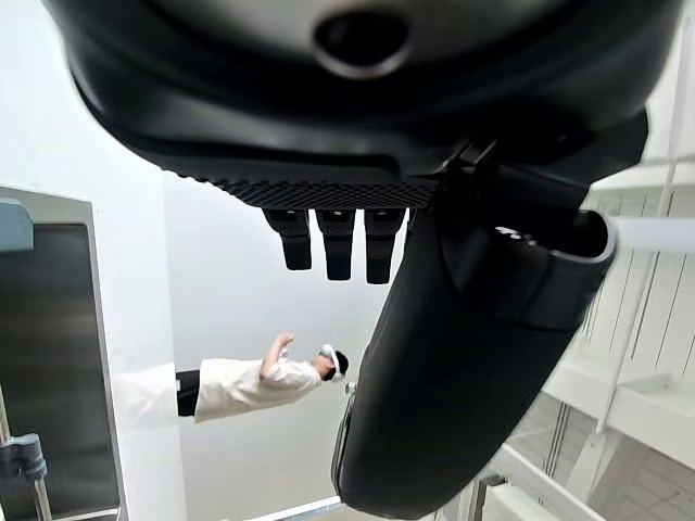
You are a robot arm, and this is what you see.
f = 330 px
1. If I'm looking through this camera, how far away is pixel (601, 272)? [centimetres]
about 5.7 cm
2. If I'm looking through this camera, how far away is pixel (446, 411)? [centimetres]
about 7.3 cm
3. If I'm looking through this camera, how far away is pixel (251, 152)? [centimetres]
about 6.0 cm
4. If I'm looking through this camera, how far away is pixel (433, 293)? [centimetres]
about 6.3 cm
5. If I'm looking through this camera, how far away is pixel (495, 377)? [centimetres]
about 6.7 cm
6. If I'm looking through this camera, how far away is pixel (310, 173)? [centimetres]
about 6.5 cm
